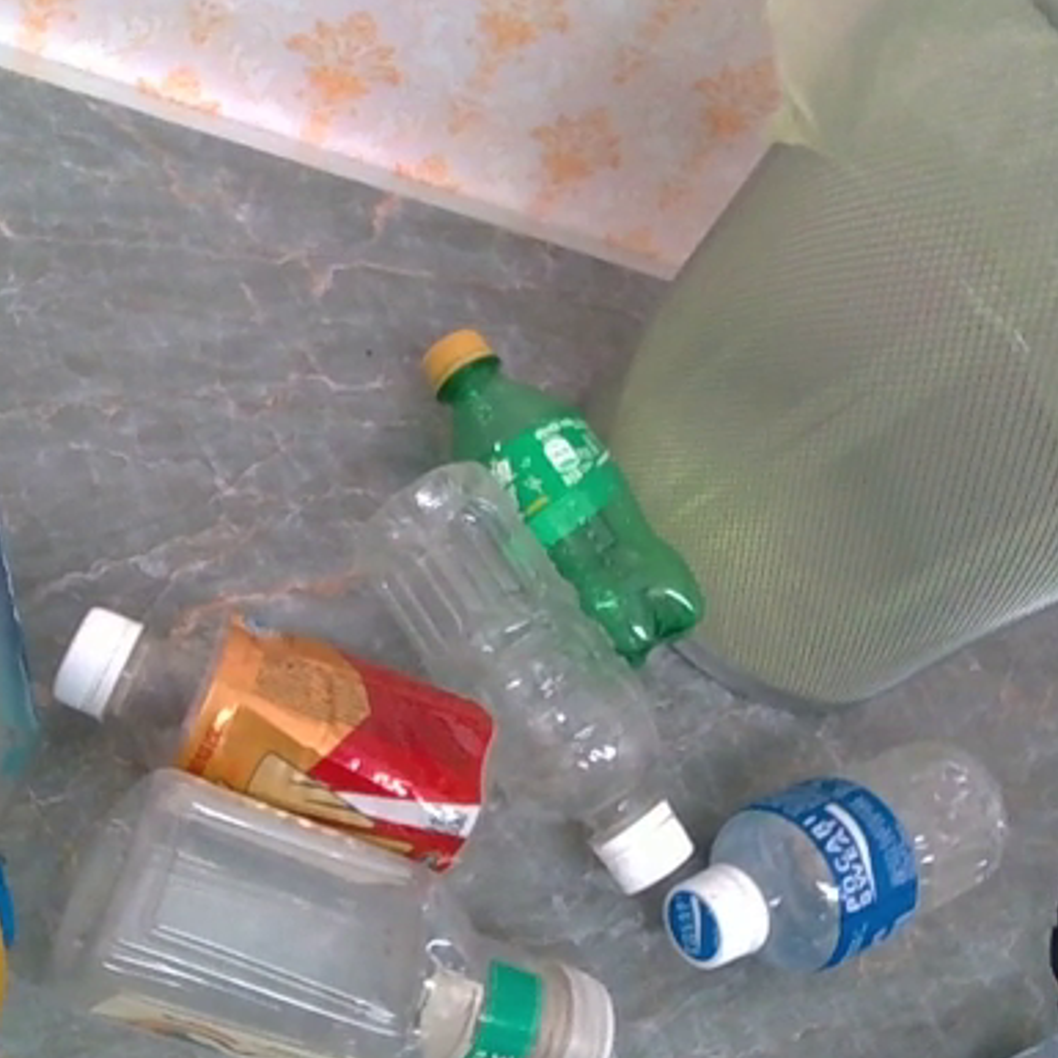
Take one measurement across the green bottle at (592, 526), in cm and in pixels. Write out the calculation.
Real size ≈ 16.2 cm
Edges: (438, 341), (683, 634)
Size in the image = √((683 - 438)² + (634 - 341)²) = 382 px
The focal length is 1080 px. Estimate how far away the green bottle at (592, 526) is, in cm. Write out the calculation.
Depth = focal length · real size / size in the image = 1080 · 16.2 / 382 = 45.8 cm
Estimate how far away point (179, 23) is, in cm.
52.5
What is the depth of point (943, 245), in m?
0.33
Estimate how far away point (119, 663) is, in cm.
31.5
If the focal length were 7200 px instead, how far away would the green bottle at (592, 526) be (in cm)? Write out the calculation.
Depth = focal length · real size / size in the image = 7200 · 16.2 / 382 = 305.3 cm
